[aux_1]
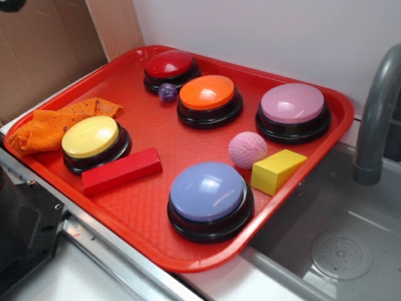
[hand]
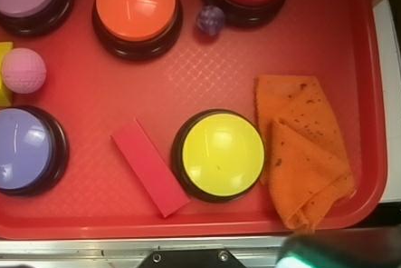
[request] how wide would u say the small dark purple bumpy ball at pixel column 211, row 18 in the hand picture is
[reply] 0.026 meters
